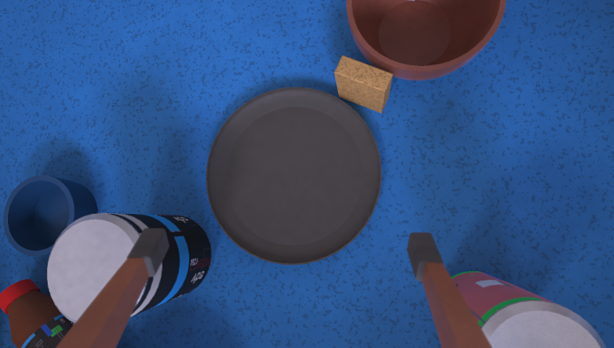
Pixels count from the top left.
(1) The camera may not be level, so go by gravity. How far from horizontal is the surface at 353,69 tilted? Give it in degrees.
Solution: 0°
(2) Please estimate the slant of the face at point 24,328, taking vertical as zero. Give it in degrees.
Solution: 78°
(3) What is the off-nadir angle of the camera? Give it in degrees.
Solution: 11°
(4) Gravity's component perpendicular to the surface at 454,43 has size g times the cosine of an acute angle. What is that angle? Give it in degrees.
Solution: 46°
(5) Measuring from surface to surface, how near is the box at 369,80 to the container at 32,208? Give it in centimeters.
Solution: 25.8cm
